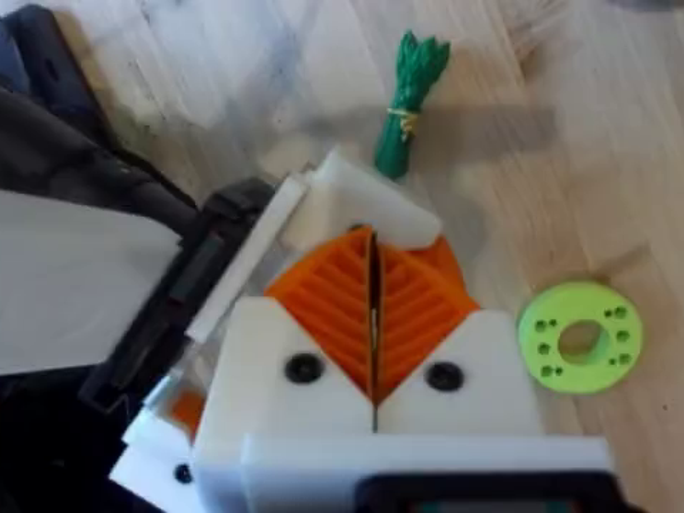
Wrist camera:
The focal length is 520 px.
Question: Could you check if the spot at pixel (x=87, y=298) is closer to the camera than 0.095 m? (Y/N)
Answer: N

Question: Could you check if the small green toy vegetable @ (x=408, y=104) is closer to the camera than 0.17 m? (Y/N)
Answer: N

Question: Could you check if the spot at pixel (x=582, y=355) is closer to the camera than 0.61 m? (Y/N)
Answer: Y

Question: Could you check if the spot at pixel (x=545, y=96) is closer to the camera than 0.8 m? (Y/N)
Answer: Y

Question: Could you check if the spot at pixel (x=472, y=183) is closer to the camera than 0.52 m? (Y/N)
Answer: Y

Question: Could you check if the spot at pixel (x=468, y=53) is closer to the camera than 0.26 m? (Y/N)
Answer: N

